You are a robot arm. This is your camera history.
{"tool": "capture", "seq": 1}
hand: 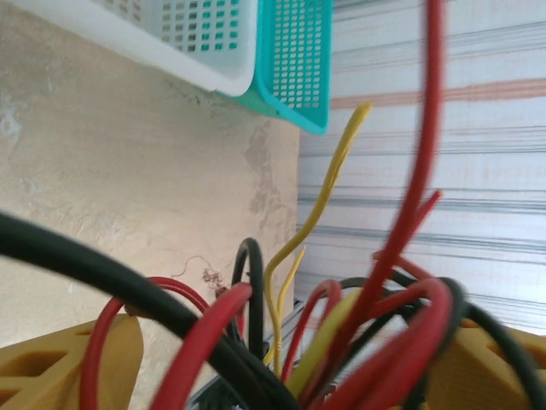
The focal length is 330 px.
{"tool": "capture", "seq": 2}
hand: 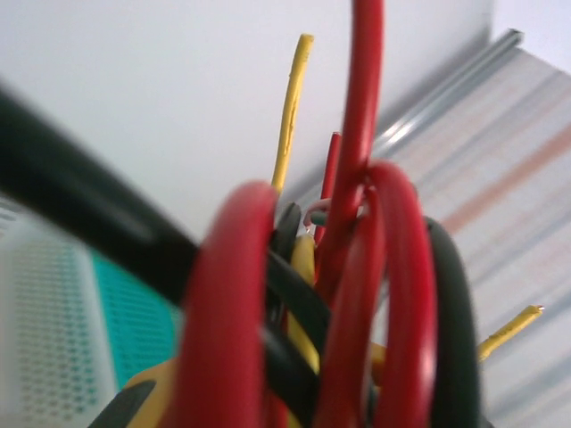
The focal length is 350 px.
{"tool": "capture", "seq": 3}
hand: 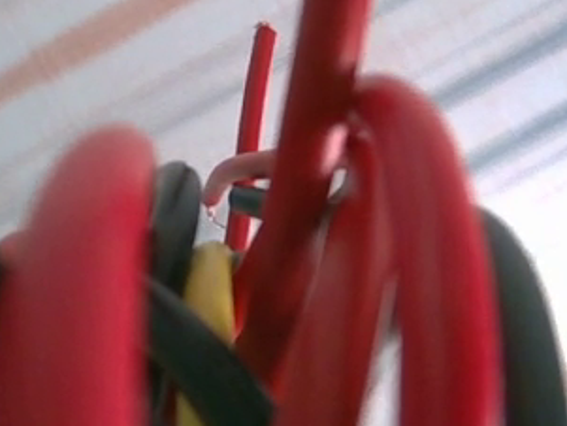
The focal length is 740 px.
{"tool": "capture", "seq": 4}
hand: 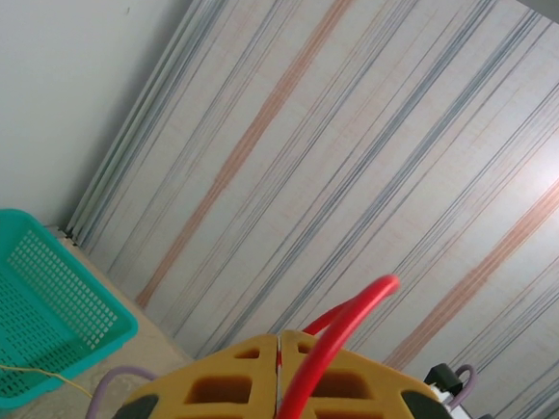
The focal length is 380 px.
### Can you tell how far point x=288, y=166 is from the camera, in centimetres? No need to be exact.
About 80 centimeters.

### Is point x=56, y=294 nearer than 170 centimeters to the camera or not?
yep

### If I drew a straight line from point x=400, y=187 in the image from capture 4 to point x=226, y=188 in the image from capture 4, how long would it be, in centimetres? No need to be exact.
Roughly 37 centimeters in a straight line.

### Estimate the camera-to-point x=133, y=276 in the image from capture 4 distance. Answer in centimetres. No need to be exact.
Approximately 93 centimeters.

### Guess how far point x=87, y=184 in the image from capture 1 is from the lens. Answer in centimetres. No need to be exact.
The camera is 28 centimeters from point x=87, y=184 in the image from capture 1.

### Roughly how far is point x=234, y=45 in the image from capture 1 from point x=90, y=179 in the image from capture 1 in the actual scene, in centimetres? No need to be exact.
18 centimeters or so.

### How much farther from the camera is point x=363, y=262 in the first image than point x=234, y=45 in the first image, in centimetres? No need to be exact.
Point x=363, y=262 in the first image sits 44 centimeters further back.

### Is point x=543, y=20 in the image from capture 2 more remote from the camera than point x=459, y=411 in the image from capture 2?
yep

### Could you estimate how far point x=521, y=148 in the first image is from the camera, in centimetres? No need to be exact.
That's 63 centimeters.

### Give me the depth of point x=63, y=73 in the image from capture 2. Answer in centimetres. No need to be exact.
49 centimeters.

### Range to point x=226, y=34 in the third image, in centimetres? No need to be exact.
74 centimeters from the camera.

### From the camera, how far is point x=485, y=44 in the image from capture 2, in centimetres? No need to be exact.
Around 86 centimeters.

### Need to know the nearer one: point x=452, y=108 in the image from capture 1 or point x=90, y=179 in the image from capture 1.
Point x=90, y=179 in the image from capture 1 sits closer.

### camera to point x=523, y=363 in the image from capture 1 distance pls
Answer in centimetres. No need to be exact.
Approximately 6 centimeters.

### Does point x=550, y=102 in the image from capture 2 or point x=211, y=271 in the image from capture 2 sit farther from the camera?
point x=550, y=102 in the image from capture 2

